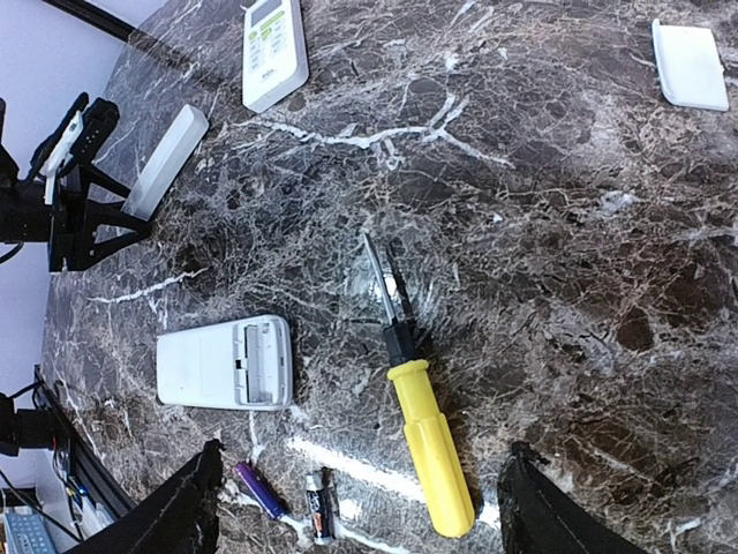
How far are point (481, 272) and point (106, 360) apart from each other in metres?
0.397

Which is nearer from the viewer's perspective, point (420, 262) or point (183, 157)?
point (420, 262)

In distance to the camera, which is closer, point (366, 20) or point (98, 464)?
point (366, 20)

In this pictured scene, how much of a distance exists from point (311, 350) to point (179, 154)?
0.743 feet

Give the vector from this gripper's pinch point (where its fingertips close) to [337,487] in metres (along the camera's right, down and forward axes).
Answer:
(-0.012, 0.059, 0.097)

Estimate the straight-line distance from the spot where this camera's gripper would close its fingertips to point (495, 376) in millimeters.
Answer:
88

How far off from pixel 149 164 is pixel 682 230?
0.403 m

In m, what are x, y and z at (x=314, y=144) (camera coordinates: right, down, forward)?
(-0.028, -0.085, 0.242)

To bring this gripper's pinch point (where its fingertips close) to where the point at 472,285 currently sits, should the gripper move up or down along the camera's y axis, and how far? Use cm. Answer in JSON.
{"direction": "up", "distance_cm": 4.9}

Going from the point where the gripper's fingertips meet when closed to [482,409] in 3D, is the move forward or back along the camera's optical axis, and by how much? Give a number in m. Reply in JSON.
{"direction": "forward", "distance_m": 0.066}

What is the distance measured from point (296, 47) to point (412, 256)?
18.4 centimetres

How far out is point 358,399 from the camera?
194 mm

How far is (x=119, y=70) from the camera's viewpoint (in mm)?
580

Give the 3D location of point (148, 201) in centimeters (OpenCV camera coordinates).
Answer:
(-20.0, -7.3, 33.6)

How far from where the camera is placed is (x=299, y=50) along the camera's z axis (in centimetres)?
25.5

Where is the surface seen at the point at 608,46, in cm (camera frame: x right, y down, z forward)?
(12.6, -11.6, 14.8)

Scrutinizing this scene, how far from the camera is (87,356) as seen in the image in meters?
0.407

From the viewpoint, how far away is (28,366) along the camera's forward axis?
0.573 m

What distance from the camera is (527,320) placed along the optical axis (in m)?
0.156

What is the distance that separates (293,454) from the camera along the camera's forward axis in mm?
209

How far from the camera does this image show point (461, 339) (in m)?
0.170

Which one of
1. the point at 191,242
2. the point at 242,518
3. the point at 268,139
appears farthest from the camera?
the point at 191,242

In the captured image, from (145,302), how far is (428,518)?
30.0 cm

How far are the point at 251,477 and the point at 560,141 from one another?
25.0 centimetres

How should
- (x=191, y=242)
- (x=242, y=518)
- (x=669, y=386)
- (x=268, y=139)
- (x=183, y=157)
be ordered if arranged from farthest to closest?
(x=183, y=157), (x=191, y=242), (x=268, y=139), (x=242, y=518), (x=669, y=386)

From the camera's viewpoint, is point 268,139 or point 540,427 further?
point 268,139

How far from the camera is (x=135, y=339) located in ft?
1.089
